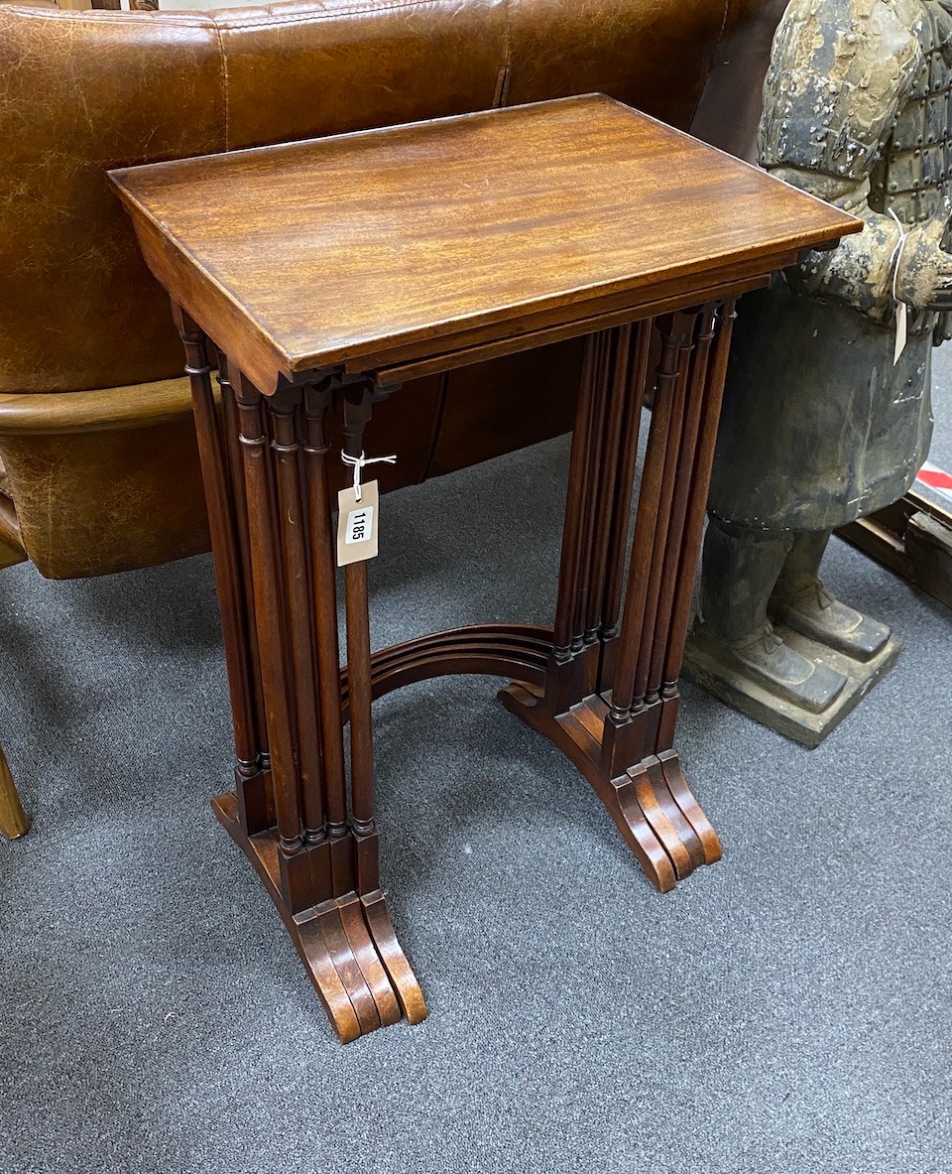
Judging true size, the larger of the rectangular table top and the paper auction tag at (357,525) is the rectangular table top.
